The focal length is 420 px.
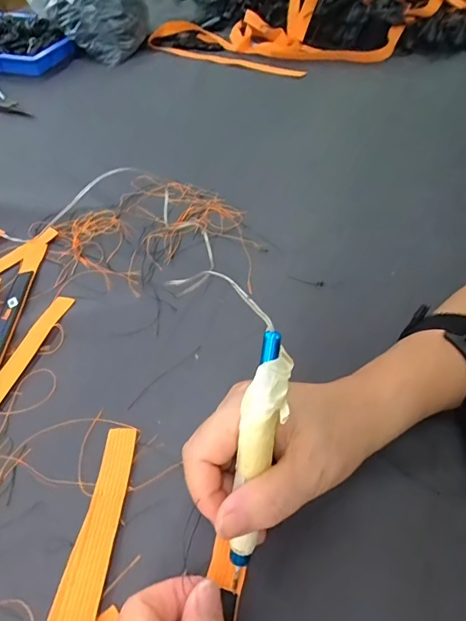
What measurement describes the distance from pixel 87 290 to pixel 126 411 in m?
0.141

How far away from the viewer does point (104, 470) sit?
0.286 metres

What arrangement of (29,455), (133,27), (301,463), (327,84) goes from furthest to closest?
(133,27) → (327,84) → (29,455) → (301,463)

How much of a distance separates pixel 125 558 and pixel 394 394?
18.8cm

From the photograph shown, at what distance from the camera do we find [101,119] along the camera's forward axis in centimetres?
95.2

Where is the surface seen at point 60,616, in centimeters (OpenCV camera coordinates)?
(-9.3, 16.5, 23.3)

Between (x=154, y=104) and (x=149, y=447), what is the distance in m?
0.834

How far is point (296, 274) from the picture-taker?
1.319 feet

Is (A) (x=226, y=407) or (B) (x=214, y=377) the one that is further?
(B) (x=214, y=377)

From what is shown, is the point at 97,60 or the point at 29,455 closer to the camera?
the point at 29,455

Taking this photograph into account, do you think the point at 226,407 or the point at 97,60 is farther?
the point at 97,60

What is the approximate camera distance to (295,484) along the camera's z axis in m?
0.213

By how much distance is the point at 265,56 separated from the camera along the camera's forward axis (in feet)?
2.571

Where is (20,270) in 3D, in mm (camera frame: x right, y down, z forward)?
(-219, -42, 417)

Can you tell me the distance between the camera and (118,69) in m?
0.845

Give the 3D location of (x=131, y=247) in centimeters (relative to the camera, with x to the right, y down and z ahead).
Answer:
(-10.9, -6.8, 43.6)

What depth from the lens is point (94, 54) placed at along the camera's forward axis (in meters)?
0.797

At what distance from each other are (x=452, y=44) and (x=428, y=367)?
2.504 feet

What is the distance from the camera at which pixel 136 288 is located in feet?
1.308

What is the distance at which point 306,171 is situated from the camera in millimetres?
921

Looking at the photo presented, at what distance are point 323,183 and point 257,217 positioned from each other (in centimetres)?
22.2

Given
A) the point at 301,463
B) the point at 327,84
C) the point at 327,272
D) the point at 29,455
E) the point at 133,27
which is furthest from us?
the point at 133,27

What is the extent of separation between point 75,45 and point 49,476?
2.812ft
